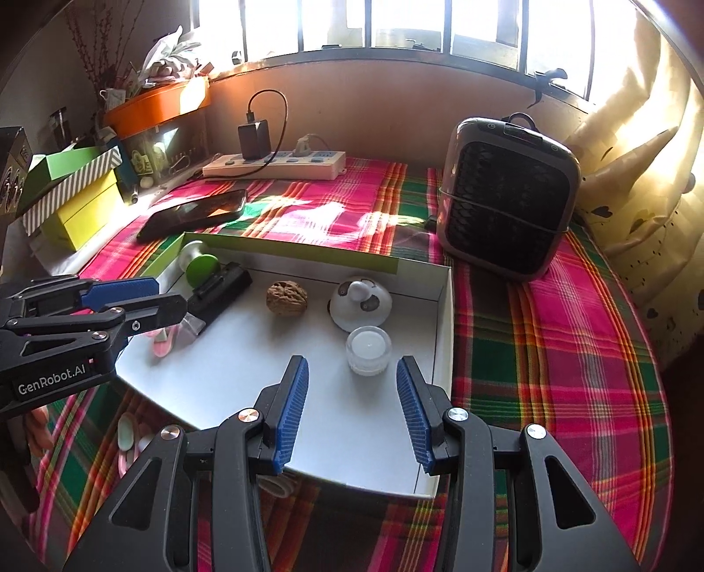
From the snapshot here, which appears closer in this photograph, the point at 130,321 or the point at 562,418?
the point at 130,321

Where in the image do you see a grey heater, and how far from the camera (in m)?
(506, 203), 0.177 m

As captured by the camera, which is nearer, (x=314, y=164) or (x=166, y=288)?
(x=166, y=288)

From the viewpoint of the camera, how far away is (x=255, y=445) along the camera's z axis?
0.067 metres

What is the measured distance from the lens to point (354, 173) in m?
0.393

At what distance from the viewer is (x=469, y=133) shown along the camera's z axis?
0.165m

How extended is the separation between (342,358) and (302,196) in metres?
0.243

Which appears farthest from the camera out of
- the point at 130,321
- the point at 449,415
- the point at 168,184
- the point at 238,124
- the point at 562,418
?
the point at 238,124

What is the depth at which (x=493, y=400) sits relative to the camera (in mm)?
146

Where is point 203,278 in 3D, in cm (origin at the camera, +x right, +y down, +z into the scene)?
(-12.2, -1.4, 20.3)

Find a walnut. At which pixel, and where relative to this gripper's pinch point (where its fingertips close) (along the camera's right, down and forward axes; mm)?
(286,298), offset (-43, -34, 48)

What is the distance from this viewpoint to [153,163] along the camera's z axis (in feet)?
1.350

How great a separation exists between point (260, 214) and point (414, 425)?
0.290 metres

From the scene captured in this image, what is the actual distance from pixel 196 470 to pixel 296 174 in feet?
1.286

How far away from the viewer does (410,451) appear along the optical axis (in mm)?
127

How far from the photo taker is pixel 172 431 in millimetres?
62

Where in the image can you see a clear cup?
(368,350)

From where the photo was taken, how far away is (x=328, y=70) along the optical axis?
375 mm

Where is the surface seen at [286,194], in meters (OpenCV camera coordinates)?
(-0.085, -0.137, 0.343)

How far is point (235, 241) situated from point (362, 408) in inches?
6.48
